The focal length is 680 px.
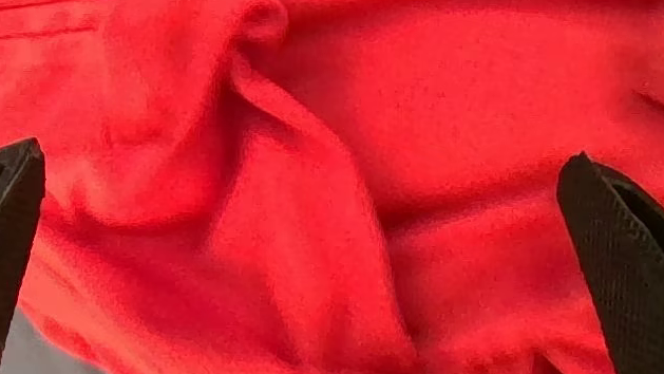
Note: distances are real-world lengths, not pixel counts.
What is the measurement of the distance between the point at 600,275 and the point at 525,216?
7.6 centimetres

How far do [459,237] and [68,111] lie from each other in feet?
0.374

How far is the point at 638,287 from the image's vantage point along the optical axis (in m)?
0.100

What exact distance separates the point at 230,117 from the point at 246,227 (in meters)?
0.031

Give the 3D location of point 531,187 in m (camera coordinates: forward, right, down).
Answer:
(0.187, 0.051, 0.000)

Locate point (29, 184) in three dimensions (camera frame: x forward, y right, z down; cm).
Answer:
(10.2, -4.8, 0.0)

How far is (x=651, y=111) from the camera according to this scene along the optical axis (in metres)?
0.184

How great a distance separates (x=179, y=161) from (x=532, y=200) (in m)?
0.093

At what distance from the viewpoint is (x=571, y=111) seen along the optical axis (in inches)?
7.26

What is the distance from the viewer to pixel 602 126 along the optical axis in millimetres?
185

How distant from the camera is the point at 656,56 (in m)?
0.177

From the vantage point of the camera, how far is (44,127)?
0.616ft

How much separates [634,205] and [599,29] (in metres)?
0.089

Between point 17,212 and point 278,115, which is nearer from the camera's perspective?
point 17,212

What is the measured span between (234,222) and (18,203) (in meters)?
0.095

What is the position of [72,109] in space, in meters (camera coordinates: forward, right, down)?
(0.186, -0.074, -0.022)

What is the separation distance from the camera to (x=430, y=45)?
0.601 feet

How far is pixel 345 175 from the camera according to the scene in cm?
18.3

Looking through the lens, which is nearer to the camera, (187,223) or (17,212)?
(17,212)

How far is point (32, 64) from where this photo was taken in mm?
187
